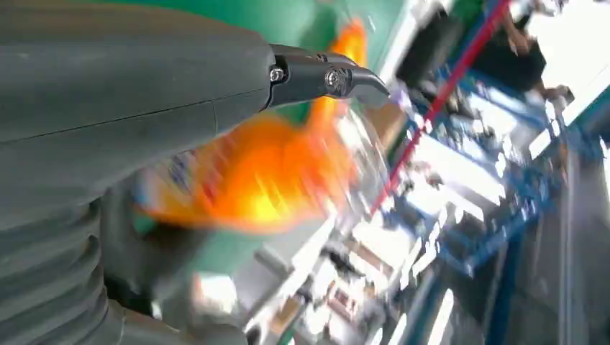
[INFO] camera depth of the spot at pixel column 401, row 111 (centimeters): 112.6
